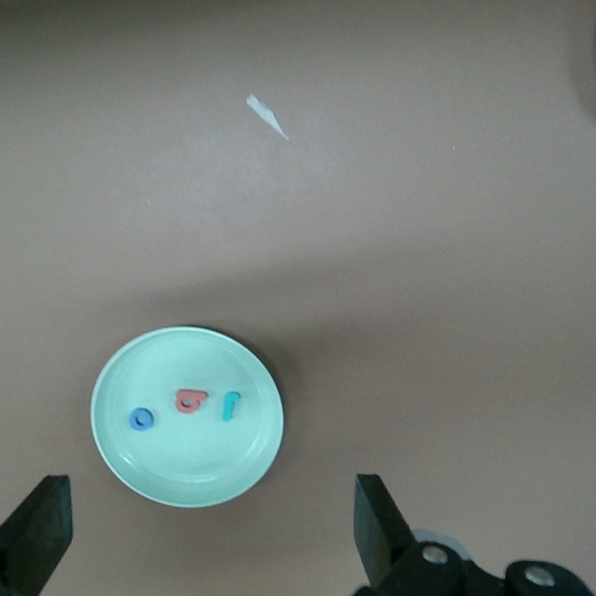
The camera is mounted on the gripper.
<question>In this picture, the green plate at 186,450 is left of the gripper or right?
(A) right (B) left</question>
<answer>(B) left</answer>
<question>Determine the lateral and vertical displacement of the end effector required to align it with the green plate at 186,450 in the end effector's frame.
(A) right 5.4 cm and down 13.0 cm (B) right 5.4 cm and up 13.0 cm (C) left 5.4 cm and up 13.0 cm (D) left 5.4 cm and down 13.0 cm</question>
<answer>(D) left 5.4 cm and down 13.0 cm</answer>
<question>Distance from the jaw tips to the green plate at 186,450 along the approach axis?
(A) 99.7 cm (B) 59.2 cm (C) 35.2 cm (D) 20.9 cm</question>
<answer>(C) 35.2 cm</answer>
